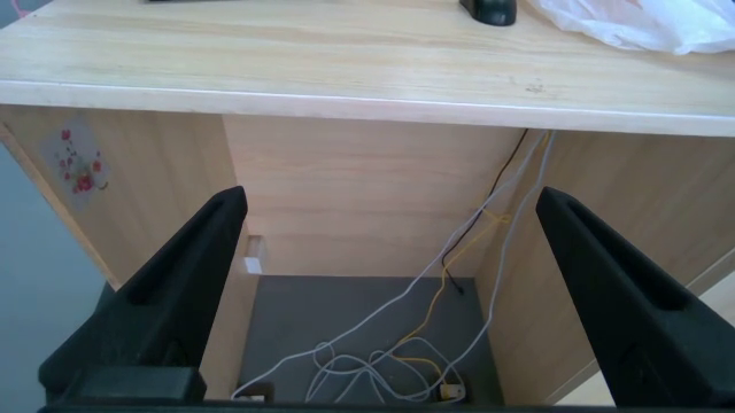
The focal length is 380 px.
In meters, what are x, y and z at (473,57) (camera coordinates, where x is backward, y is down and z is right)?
(-0.328, -0.141, 0.096)

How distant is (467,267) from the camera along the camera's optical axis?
1207 millimetres

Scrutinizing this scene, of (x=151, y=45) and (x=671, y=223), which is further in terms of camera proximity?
(x=671, y=223)

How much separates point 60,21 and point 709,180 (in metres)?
0.76

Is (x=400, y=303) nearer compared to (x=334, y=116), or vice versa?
(x=334, y=116)

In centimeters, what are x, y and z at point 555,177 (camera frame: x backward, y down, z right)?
(-81.1, -8.9, 41.5)

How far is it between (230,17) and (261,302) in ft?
3.04

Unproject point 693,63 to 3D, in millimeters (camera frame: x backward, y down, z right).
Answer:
(-354, -149, 316)

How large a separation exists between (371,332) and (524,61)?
36.28 inches

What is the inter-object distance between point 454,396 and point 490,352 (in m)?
0.17

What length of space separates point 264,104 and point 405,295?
983mm

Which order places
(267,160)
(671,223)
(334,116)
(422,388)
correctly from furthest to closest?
(422,388), (267,160), (671,223), (334,116)

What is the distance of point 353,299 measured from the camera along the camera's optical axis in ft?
3.83

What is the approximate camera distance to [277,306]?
1.14m

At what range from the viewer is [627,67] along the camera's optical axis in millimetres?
343

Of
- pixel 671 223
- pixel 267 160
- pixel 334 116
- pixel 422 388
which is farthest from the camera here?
pixel 422 388

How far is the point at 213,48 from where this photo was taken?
317mm

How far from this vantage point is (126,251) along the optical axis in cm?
49.5

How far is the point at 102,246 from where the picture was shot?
0.46 meters

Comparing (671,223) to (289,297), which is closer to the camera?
(671,223)

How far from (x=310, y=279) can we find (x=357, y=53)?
0.95 meters

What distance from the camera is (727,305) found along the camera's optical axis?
527mm

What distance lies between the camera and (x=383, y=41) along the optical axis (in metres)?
0.33
